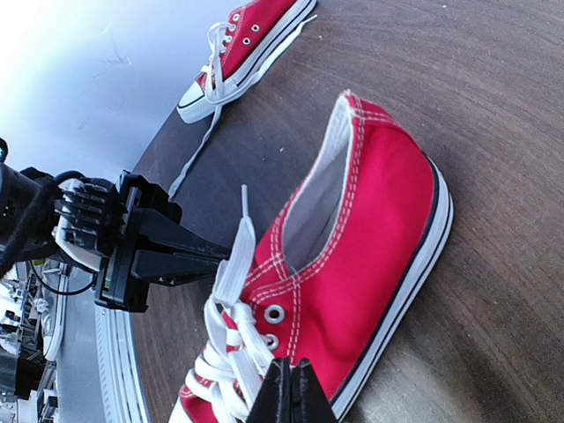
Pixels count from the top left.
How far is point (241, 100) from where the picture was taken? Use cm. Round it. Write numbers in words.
thirty-five centimetres

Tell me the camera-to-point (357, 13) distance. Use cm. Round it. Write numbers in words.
twenty-seven centimetres

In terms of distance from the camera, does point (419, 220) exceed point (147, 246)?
nope

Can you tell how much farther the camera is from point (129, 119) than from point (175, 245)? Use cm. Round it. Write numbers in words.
thirty-seven centimetres

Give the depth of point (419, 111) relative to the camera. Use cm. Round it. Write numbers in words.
eighteen centimetres

